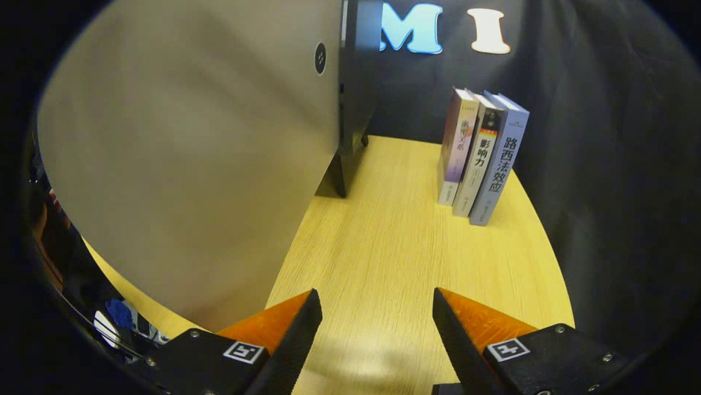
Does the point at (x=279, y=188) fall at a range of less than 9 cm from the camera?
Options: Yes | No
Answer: No
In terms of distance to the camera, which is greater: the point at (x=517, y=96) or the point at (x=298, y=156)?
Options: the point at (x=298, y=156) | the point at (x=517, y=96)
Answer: the point at (x=517, y=96)
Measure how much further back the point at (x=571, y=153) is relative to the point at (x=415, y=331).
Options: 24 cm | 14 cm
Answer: 24 cm
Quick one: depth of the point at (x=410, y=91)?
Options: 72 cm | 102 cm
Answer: 72 cm
